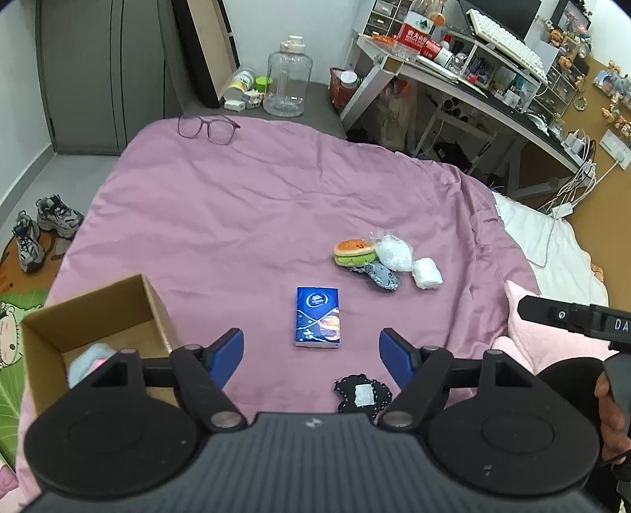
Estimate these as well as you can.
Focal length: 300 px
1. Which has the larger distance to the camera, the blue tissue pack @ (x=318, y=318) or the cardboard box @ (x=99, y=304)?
blue tissue pack
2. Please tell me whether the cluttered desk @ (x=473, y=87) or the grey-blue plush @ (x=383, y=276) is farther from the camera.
cluttered desk
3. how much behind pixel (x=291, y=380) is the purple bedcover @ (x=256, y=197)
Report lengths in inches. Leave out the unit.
6.1
